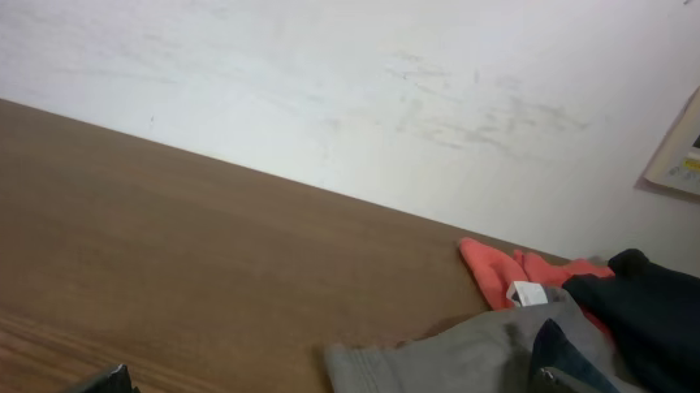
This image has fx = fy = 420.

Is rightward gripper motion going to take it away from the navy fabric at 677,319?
no
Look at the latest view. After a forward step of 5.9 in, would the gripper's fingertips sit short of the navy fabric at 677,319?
yes
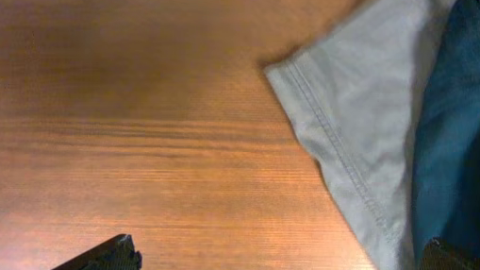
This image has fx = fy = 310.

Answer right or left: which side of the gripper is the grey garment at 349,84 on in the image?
right
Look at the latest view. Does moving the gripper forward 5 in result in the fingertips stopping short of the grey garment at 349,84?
yes
